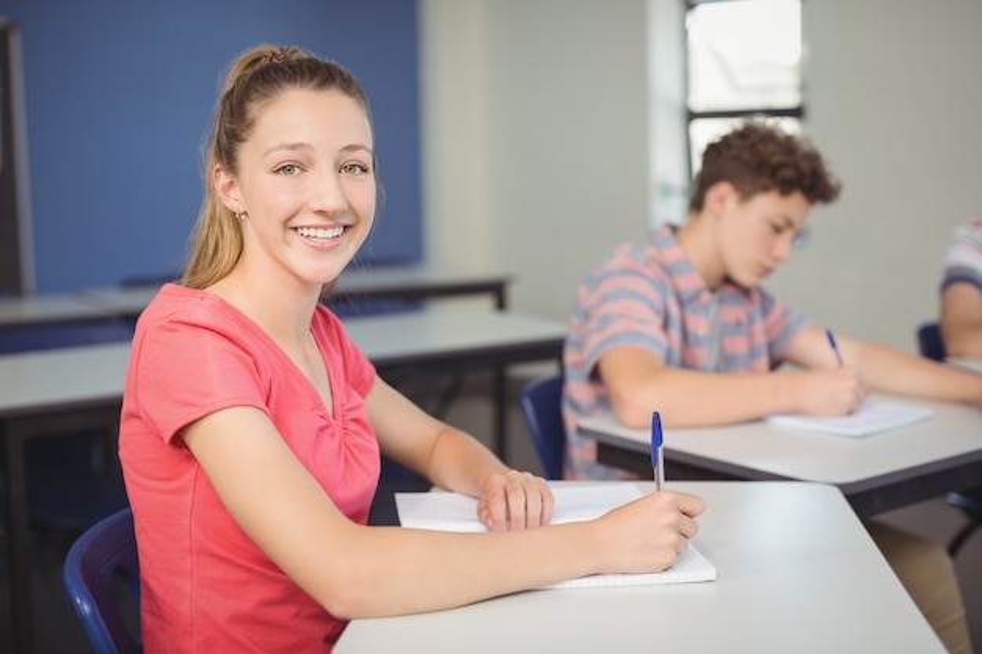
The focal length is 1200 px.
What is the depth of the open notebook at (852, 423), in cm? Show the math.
Opposite edges: (767, 421), (932, 412)
Real size ≈ 29.8 cm
Size in the image = √((932 - 767)² + (421 - 412)²) = 165 px
Depth = focal length · real size / size in the image = 1200 · 29.8 / 165 = 216.7 cm
